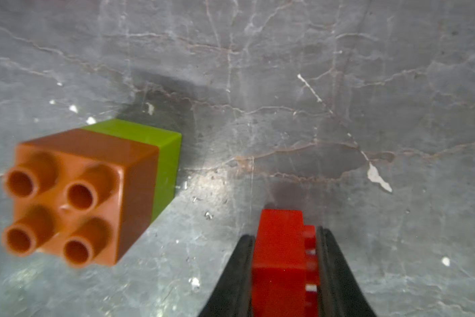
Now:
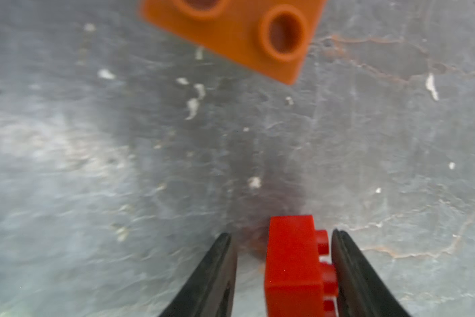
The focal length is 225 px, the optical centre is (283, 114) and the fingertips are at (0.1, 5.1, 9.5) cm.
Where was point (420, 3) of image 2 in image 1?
[331, 102]
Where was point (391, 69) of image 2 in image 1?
[312, 171]
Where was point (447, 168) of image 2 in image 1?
[438, 265]
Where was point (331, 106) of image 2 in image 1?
[251, 214]
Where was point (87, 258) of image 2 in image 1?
out of view
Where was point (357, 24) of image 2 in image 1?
[259, 141]
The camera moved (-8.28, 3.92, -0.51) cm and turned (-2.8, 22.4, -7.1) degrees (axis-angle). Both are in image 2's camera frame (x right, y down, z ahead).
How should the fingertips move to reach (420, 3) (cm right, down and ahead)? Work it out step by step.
Match in image 1: (331, 102)
Lens distortion: small
Without the rotation = (331, 102) rotated by (2.8, -22.4, 7.1) degrees = (244, 91)
Disparity in x = 244 − 420 = -176 px
Pixels from centre = 244 − 283 = -39 px
Depth = (focal length × move right − pixels from centre × move ahead) ÷ disparity = (225 × (-8.28) − (-39) × (-0.51)) ÷ (-176) = (-1863 − 19.89) ÷ (-176) = -1882.89 ÷ (-176) = 10.7 cm
Right of the camera ≈ 6.5 cm
Down from the camera ≈ -4.9 cm
From the fingertips = (right, down, depth) − fingertips = (6.5, -4.9, 10.7) − (0.1, 5.1, 9.5) = (6.4, -10.0, 1.2) cm
Between the fingers? no
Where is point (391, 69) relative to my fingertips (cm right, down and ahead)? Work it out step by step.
Match in image 1: (312, 171)
Lens distortion: small
Without the rotation = (312, 171) rotated by (2.8, -22.4, 7.1) degrees = (216, 159)
Disparity in x = 216 − 391 = -175 px
Pixels from centre = 216 − 283 = -67 px
Depth = (focal length × move right − pixels from centre × move ahead) ÷ disparity = (225 × (-8.28) − (-67) × (-0.51)) ÷ (-175) = (-1863 − 34.17) ÷ (-175) = -1897.17 ÷ (-175) = 10.8 cm
Right of the camera ≈ 5.2 cm
Down from the camera ≈ -2.0 cm
From the fingertips = (right, down, depth) − fingertips = (5.2, -2.0, 10.8) − (0.1, 5.1, 9.5) = (5.1, -7.1, 1.3) cm
Between the fingers? no
